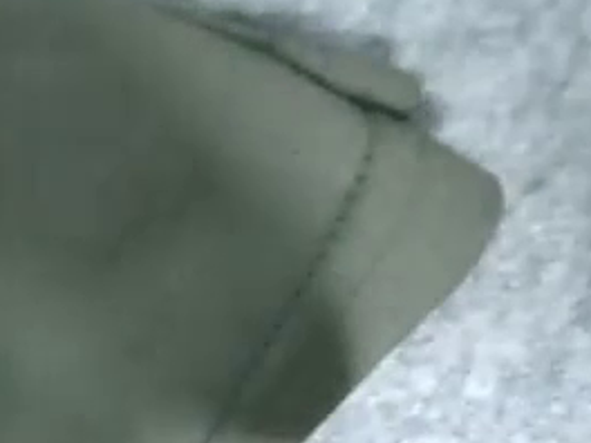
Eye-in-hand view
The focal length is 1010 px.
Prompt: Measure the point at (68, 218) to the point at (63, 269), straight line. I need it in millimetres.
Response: Around 7 millimetres, point to point.

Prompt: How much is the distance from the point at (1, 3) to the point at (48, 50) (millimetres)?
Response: approx 7 millimetres

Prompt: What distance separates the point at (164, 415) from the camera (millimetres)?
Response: 131 millimetres or so.

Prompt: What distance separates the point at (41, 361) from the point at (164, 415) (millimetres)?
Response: Around 19 millimetres.

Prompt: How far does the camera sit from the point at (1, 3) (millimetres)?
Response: 102 millimetres from the camera.

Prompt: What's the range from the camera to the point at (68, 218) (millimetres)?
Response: That's 114 millimetres.

